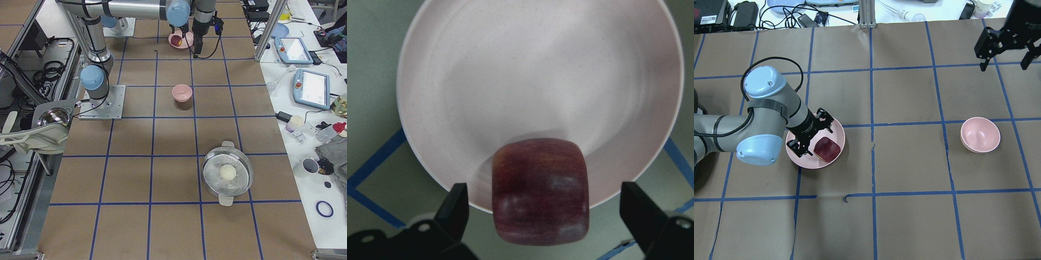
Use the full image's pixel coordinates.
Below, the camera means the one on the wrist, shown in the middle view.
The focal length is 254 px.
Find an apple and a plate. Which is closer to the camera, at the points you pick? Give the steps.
Apple: pixel (539, 198), depth ≈ 15.1 cm
Plate: pixel (536, 81), depth ≈ 19.5 cm
Depths: 15.1 < 19.5
Closer to the camera: apple
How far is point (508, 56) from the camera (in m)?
0.186
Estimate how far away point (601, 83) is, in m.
0.198
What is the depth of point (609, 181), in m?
0.212
